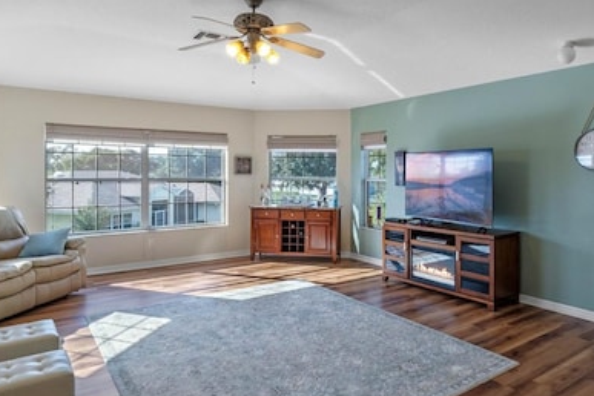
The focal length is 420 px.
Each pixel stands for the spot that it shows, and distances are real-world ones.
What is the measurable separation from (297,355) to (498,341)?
5.51 ft

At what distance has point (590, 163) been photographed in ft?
12.1

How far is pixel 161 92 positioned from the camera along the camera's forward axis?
19.5 feet

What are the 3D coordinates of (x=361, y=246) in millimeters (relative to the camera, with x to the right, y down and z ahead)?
(1058, 760, 6695)

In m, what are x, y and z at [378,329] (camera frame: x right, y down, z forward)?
(0.75, 1.17, 3.78)

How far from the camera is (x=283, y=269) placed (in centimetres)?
624

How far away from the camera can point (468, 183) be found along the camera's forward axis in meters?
4.52

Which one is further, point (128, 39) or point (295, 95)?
point (295, 95)

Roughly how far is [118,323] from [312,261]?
3177 millimetres

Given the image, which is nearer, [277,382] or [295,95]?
[277,382]

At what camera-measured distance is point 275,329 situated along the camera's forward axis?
3.88 m

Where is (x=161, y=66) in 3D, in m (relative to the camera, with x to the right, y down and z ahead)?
(-1.44, -1.45, 4.77)

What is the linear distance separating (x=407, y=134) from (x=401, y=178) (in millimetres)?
647

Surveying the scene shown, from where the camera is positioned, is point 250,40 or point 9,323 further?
point 9,323

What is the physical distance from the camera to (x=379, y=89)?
5456 mm

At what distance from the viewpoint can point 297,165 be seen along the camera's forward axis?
7.14 metres

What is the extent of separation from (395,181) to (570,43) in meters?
3.04

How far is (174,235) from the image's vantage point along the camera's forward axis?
22.0 feet

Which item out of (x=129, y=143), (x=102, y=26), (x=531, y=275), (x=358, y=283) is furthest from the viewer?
(x=129, y=143)

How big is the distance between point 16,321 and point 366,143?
466 centimetres

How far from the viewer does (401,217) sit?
596cm

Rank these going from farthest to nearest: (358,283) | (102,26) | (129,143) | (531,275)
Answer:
(129,143) → (358,283) → (531,275) → (102,26)

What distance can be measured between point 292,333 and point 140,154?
3950 mm
